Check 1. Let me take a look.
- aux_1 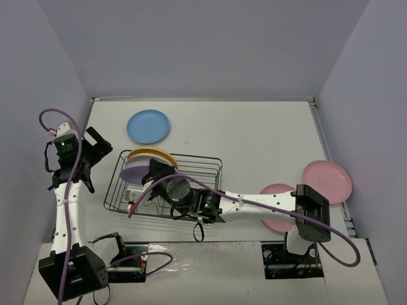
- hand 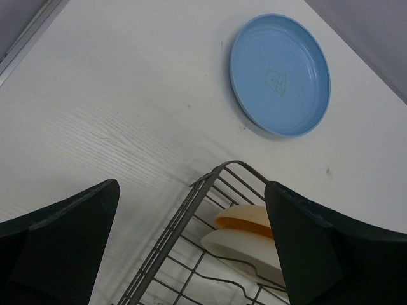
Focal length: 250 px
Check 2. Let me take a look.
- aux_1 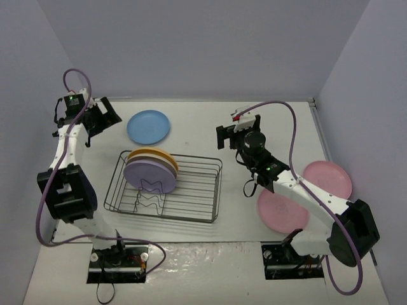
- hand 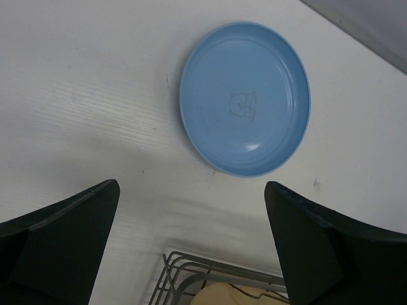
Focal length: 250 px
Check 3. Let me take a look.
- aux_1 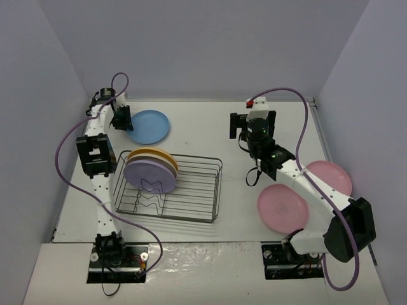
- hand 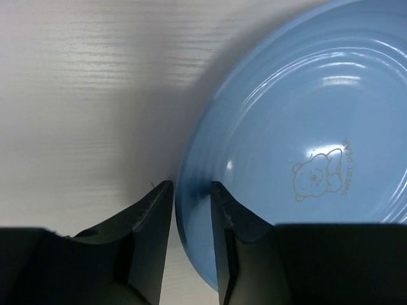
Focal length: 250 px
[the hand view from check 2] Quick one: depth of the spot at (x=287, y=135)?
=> 37.0 cm
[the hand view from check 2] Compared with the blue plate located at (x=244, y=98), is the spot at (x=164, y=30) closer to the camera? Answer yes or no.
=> yes
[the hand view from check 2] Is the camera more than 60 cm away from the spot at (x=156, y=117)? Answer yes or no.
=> no
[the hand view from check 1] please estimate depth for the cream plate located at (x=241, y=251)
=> 22.2 cm
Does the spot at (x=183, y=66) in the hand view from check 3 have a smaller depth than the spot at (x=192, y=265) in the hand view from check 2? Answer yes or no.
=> yes
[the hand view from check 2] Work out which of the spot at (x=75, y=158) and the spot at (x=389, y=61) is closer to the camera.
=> the spot at (x=75, y=158)
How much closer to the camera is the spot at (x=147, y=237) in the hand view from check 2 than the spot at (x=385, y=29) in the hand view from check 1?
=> 16.8 cm
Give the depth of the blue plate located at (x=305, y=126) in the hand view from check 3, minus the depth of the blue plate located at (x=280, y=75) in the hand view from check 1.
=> -26.9 cm
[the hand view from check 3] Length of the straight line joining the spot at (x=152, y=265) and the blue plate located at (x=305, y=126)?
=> 11.5 cm
